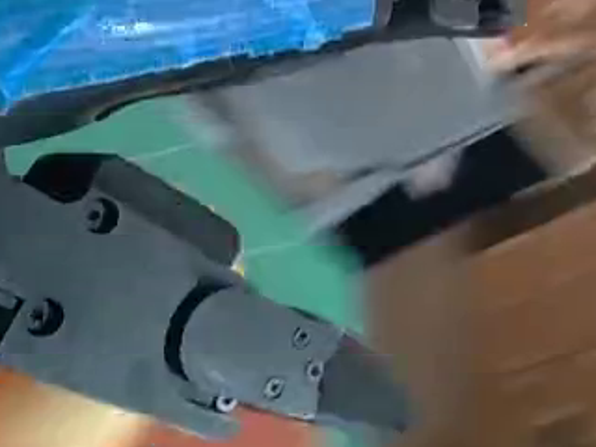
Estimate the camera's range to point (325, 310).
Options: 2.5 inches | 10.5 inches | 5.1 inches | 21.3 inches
21.3 inches
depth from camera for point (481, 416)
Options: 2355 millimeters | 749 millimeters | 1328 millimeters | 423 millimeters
2355 millimeters
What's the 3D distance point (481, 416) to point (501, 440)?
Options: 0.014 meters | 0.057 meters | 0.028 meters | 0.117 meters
0.117 meters
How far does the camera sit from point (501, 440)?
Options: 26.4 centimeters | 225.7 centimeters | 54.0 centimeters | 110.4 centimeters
225.7 centimeters
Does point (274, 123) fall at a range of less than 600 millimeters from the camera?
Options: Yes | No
No
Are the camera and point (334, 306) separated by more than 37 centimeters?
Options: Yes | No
Yes
